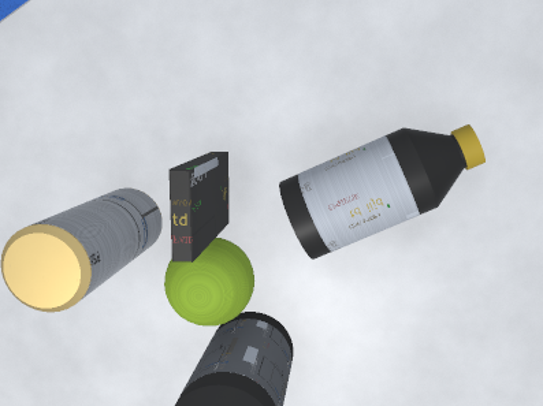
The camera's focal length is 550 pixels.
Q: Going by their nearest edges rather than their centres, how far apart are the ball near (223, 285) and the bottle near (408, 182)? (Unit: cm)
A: roughly 5 cm
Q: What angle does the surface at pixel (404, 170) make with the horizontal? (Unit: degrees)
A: roughly 15 degrees
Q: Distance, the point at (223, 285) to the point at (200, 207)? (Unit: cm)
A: roughly 7 cm
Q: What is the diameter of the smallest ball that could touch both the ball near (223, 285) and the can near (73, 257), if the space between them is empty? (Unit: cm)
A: roughly 2 cm
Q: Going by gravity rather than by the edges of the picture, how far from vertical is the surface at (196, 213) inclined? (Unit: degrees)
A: roughly 2 degrees
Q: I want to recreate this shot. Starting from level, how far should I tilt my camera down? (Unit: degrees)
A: roughly 77 degrees
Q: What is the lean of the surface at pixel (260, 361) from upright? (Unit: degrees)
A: roughly 0 degrees
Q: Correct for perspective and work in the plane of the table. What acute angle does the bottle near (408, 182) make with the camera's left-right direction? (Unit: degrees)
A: roughly 25 degrees
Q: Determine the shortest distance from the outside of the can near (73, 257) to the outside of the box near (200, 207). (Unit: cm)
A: roughly 4 cm
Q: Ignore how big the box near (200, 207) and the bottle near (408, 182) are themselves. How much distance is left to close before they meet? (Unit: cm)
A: roughly 4 cm
